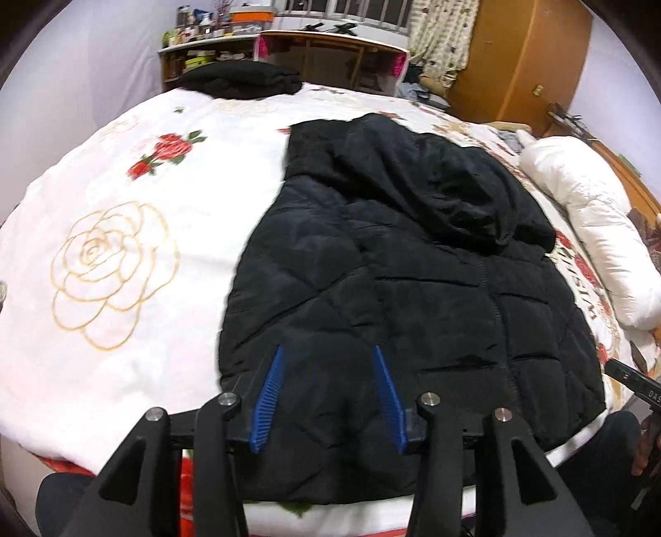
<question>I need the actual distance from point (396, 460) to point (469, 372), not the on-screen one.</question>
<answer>4 in</answer>
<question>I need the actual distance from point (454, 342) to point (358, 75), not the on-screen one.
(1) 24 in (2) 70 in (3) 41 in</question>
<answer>(2)</answer>
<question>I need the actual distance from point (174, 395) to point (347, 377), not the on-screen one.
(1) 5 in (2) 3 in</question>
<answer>(1)</answer>
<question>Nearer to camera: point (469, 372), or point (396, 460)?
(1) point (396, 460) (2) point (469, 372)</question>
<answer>(1)</answer>
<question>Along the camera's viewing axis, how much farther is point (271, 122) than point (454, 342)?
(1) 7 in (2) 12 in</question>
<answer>(2)</answer>
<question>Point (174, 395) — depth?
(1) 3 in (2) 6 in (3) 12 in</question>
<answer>(2)</answer>
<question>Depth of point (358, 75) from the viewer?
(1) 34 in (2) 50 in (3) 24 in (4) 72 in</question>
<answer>(2)</answer>
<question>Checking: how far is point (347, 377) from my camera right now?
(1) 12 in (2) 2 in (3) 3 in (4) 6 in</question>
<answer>(4)</answer>
